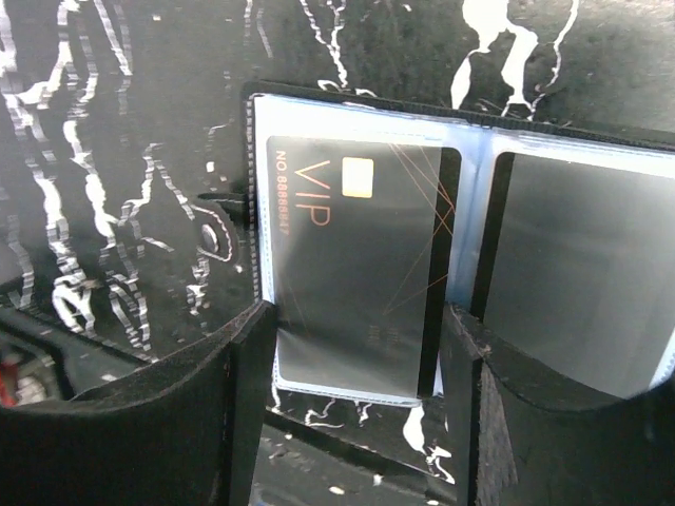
Seen from the camera, of point column 101, row 56 and point column 473, row 406 the further one is point column 101, row 56.
The range from the camera to point column 553, row 358 is 0.130 m.
For point column 248, row 410 versus point column 360, row 371, the deeper object is point column 360, row 371.
For point column 348, row 292 versus point column 621, row 177, the deeper object is point column 348, row 292.
